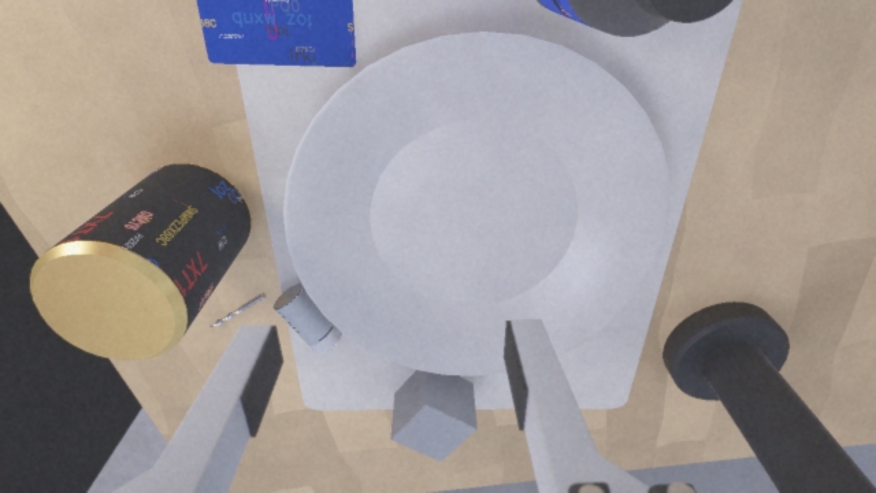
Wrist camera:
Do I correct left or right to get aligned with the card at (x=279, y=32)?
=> Left.
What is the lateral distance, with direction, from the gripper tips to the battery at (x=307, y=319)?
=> 7.8 cm left.
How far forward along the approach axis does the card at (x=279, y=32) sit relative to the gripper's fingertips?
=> 19.9 cm.
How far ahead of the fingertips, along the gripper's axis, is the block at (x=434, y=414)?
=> 15.8 cm.
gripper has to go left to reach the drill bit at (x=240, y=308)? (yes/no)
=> Yes.
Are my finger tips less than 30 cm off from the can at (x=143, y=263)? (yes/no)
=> Yes.
